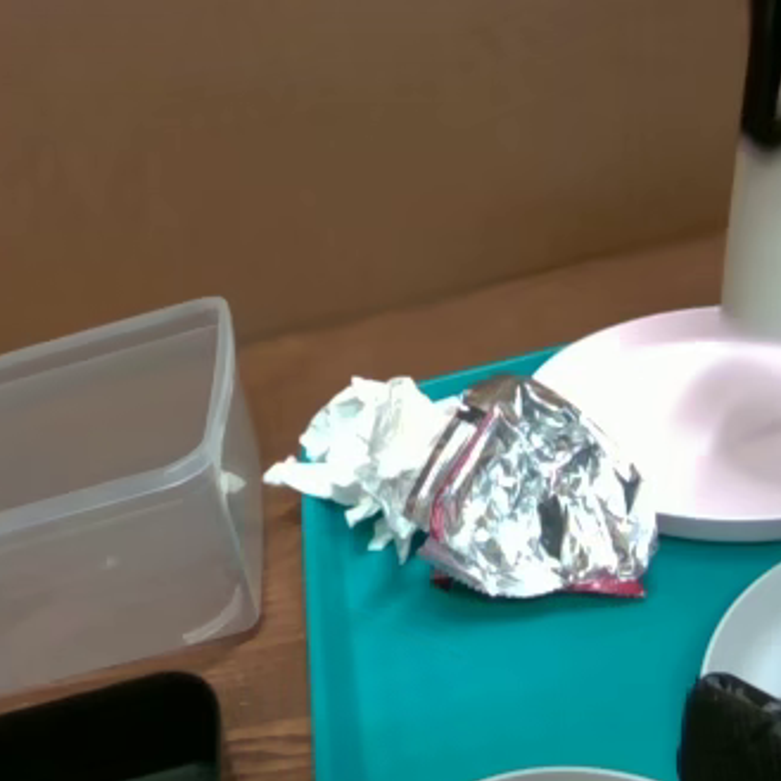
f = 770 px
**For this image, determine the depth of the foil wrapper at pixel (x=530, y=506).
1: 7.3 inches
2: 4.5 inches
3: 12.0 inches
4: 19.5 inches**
3

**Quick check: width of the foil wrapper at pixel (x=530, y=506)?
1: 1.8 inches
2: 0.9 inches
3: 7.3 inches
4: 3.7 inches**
4

